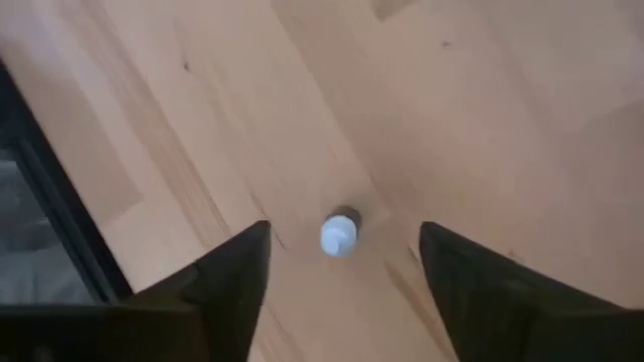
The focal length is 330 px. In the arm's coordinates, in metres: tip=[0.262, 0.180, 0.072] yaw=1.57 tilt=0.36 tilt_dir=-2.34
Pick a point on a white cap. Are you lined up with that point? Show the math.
White cap: at (338, 234)
Going straight down, the gripper lands at: (376, 195)
Error right in the image ≈ -0.014 m
Error up in the image ≈ -0.013 m
Image right, in the arm's axes = (cos(yaw), sin(yaw)) = (cos(1.57), sin(1.57)) = (0.001, 1.000)
Image up, in the arm's axes = (-sin(yaw), cos(yaw)) = (-1.000, 0.001)
Move = error right * image right + error up * image up = -0.014 * (0.001, 1.000) + (-0.013) * (-1.000, 0.001) = (0.013, -0.014) m
Goal = tip + move = (0.262, 0.180) + (0.013, -0.014) = (0.275, 0.166) m
Distance to move = sqrt(0.013^2 + (-0.014)^2) = 0.019 m
Lined up (within 0.02 m)? 0.019 < 0.02, so yes
